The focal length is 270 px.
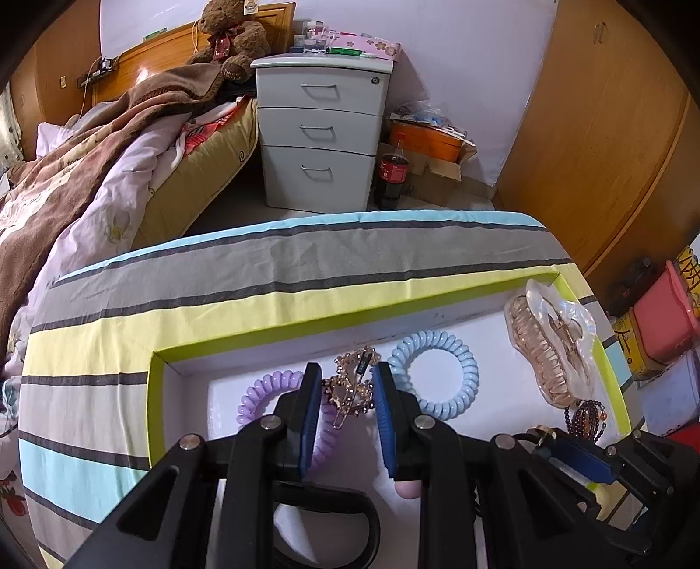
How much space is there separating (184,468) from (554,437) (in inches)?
6.78

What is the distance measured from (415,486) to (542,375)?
0.370ft

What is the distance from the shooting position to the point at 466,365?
0.145 metres

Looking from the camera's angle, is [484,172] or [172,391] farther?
[484,172]

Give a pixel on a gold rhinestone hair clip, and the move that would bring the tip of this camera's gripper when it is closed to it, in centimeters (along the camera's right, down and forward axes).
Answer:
(350, 388), offset (0.3, 0.9, 0.0)

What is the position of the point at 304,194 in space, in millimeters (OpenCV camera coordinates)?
(-150, -385, 910)

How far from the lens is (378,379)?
10.5 cm

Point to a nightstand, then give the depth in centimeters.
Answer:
(324, 131), 70.1 centimeters

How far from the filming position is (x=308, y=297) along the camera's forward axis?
0.169 meters

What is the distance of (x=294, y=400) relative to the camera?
0.092 meters

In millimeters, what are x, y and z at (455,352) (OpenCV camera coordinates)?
(65, 31, 149)

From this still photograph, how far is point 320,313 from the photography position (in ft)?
0.535

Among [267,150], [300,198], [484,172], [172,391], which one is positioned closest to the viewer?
[172,391]

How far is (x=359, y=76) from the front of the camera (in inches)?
21.17

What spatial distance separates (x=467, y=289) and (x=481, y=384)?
59mm

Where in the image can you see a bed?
[88,175]

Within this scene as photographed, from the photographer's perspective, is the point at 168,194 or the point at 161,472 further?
the point at 168,194

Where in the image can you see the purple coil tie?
(263, 394)

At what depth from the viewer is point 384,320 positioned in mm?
140

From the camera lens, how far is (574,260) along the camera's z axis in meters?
0.537

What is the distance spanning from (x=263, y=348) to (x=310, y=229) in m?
0.108

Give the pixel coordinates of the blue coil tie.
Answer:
(438,377)
